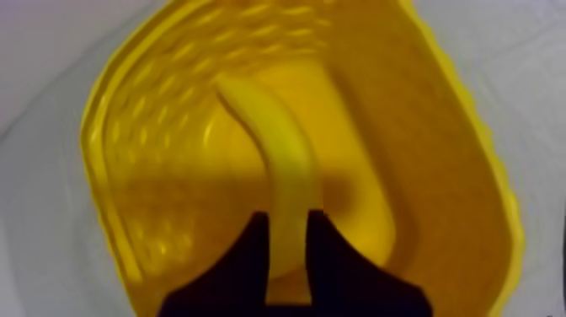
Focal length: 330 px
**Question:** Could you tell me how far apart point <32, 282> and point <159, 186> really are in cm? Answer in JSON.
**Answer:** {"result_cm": 26.7}

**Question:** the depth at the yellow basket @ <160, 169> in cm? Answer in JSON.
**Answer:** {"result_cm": 20.7}

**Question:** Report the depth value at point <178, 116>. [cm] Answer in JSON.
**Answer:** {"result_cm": 21.2}

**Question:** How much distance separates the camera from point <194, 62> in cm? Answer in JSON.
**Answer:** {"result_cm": 19.8}

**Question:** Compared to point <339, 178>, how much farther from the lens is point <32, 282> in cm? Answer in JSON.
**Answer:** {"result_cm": 6.0}

